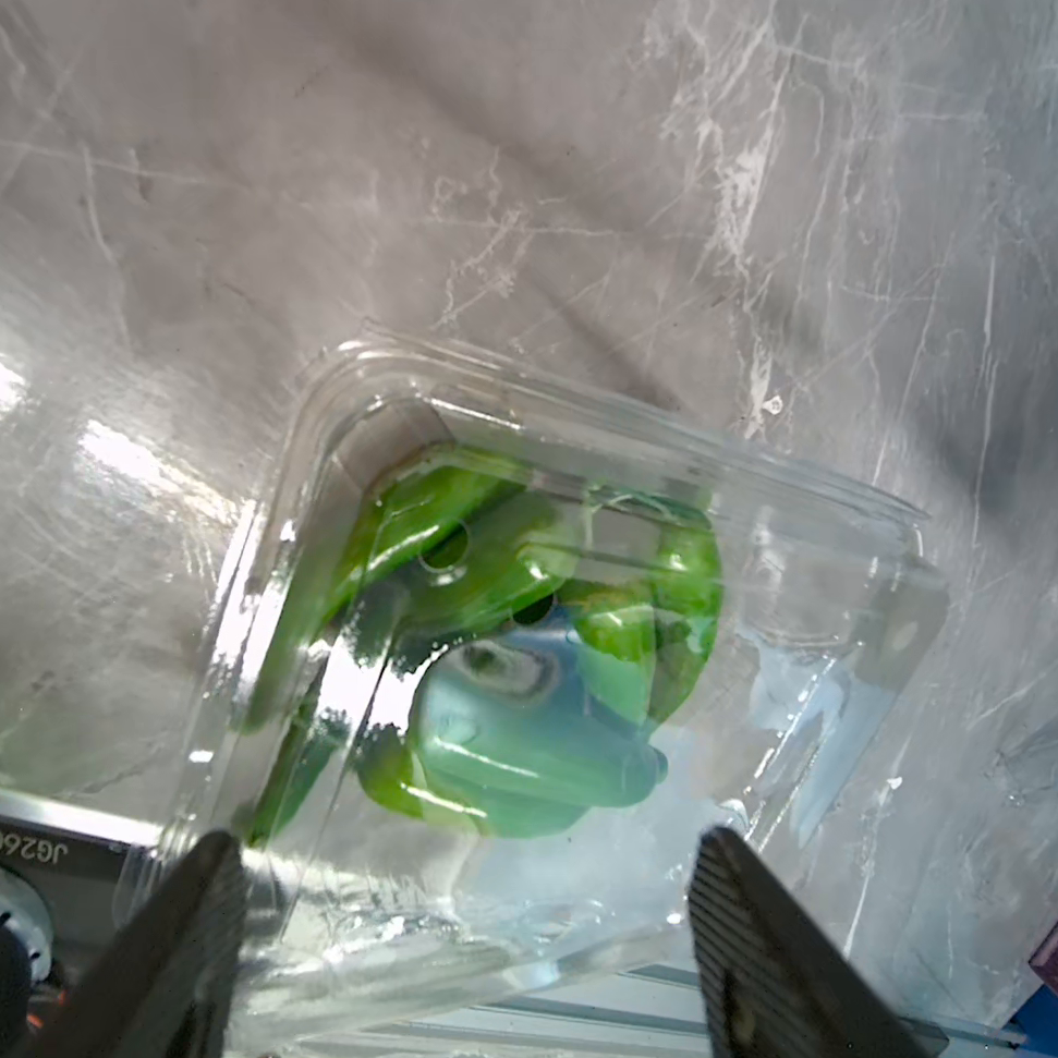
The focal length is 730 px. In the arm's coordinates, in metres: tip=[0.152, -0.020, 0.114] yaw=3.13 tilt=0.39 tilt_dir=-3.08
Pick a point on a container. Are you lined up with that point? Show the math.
Container: at (573, 636)
Where the gripper would land: (320, 506)
Gap right in the image ≈ 0.055 m
Gap up in the image ≈ -0.031 m
Image right, in the arm's axes = (cos(yaw), sin(yaw)) = (cos(3.13), sin(3.13)) = (-1.000, 0.012)
Image up, in the arm's axes = (-sin(yaw), cos(yaw)) = (-0.012, -1.000)
Move = gap right × image right + gap up × image up = 0.055 × (-1.000, 0.012) + (-0.031) × (-0.012, -1.000) = (-0.055, 0.032) m
Target = tip + move = (0.152, -0.020) + (-0.055, 0.032) = (0.097, 0.012) m
Distance to move = √((-0.055)² + 0.032²) = 0.064 m
Lined up (within 0.02 m)? 0.064 ≥ 0.02, so no
